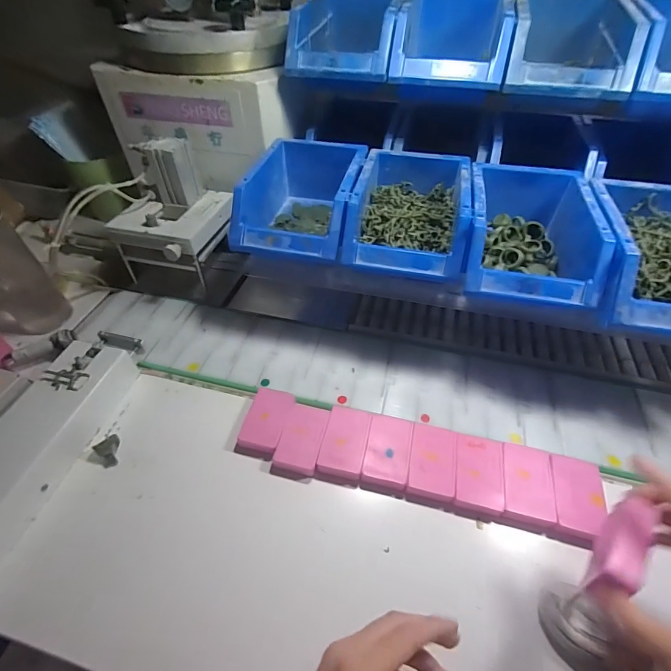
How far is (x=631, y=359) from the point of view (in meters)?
0.477

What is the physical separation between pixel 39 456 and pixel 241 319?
0.870 feet

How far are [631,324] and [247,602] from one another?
0.463 m

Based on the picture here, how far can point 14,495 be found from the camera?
0.331 metres

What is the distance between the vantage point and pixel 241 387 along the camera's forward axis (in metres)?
0.452

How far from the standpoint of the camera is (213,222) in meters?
0.509

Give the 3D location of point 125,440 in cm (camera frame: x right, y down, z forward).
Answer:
(-23.2, 11.7, 41.2)

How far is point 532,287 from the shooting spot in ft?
1.153

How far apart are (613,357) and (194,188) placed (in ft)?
1.986

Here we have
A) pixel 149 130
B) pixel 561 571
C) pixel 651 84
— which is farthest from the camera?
pixel 149 130

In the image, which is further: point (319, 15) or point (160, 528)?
point (319, 15)

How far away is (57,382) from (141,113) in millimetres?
384

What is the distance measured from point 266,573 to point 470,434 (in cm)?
26.6

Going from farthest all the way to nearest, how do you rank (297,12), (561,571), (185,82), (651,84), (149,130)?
(149,130)
(185,82)
(297,12)
(651,84)
(561,571)

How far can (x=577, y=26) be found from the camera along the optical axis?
0.471m

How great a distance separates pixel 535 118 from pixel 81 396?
0.692 m

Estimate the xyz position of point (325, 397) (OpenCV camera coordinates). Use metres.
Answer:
(-0.012, 0.072, 0.430)

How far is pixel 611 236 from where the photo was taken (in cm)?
34.0

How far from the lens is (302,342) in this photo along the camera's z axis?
49.0cm

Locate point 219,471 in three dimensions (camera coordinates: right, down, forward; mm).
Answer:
(-132, 156, 426)

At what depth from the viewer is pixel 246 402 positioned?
439mm

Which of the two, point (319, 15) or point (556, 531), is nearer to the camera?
point (556, 531)
